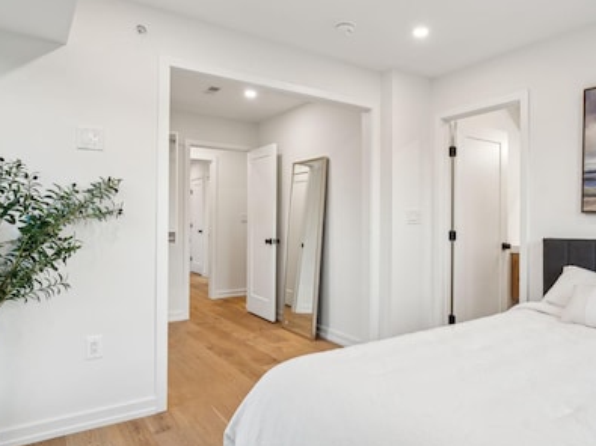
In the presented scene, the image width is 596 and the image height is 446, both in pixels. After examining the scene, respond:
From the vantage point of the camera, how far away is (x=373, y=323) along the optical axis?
373cm

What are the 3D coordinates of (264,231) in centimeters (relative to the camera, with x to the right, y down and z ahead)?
(-37, 9, 543)

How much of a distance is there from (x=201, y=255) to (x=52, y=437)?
21.2ft

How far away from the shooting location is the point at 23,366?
256cm

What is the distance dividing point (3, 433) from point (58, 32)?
6.86 ft

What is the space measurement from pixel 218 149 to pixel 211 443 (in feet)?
14.9

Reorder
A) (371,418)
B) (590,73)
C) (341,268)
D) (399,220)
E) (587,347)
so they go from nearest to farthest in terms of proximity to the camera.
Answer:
(371,418) < (587,347) < (590,73) < (399,220) < (341,268)

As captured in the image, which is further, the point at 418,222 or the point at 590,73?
the point at 418,222

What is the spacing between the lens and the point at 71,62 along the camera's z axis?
103 inches

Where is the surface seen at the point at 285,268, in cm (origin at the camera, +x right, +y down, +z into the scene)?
(-11, 54, 524)

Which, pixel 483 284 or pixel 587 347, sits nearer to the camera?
pixel 587 347

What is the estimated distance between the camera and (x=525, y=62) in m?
2.96

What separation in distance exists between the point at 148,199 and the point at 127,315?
27.7 inches

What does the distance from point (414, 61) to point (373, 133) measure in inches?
27.2

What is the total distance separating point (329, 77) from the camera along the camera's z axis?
11.4ft

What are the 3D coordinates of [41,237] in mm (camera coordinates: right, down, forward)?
(-1238, 64, 2371)

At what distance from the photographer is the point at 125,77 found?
274cm

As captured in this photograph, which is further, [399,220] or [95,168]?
[399,220]

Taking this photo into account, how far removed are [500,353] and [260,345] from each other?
2.91 m

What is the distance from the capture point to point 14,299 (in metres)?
2.44

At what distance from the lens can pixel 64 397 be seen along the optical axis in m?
2.66

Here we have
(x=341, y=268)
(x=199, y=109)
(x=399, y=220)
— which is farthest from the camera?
(x=199, y=109)

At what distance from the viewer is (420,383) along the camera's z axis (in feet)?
4.50
